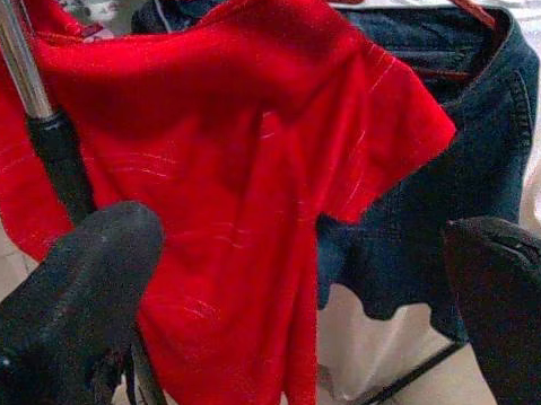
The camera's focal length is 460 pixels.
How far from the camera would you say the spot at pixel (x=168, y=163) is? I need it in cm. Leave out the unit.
33.4
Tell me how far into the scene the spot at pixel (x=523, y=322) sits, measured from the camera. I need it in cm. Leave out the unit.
7.5
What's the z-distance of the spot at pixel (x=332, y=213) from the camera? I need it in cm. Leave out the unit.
33.2
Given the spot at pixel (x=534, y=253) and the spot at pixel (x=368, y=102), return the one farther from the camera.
spot at pixel (x=368, y=102)
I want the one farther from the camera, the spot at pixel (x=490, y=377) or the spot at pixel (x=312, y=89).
spot at pixel (x=312, y=89)
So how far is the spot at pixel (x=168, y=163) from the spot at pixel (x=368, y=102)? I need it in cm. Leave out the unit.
14.7
